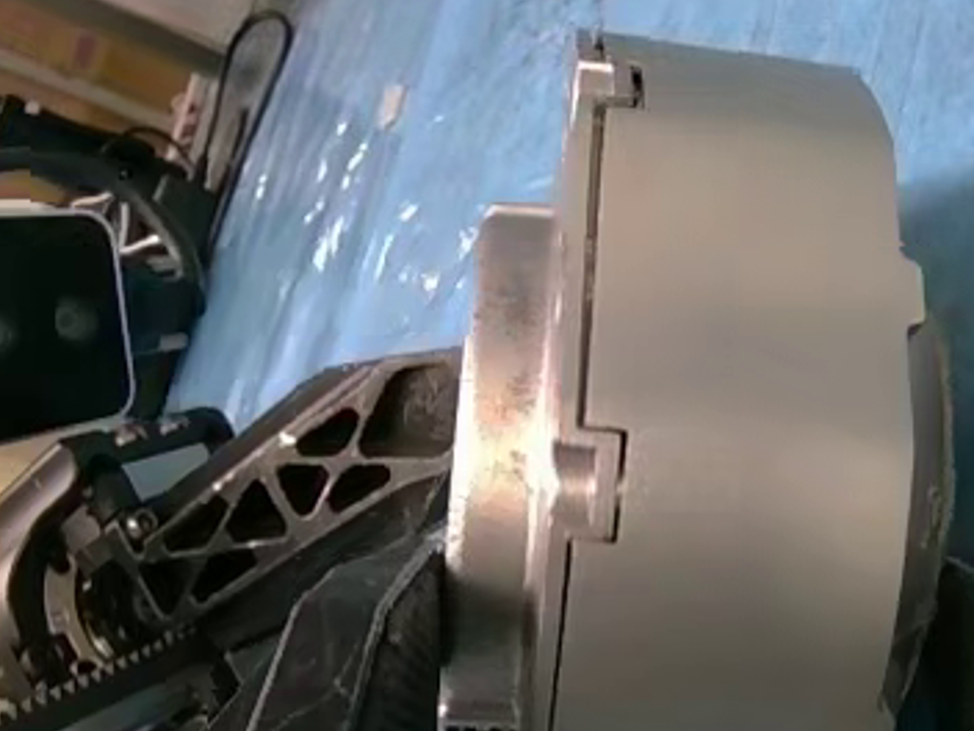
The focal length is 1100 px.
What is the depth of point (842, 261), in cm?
9.1
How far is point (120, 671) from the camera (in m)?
0.163
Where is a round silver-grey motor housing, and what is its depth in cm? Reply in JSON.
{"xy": [701, 480], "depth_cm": 8.3}
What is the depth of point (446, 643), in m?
0.097
